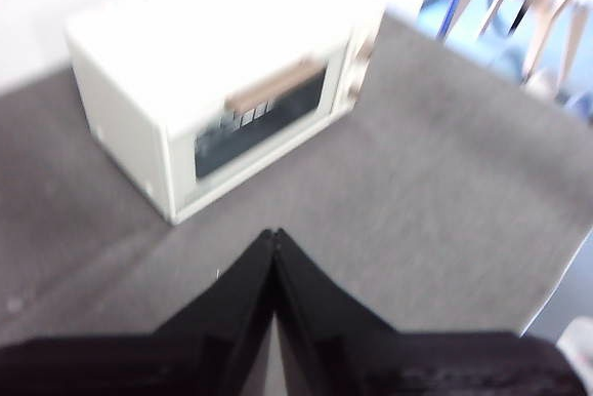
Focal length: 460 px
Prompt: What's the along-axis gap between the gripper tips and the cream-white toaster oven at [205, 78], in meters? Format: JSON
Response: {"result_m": 0.401}

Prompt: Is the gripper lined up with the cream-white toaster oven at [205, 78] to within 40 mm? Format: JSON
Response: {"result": false}

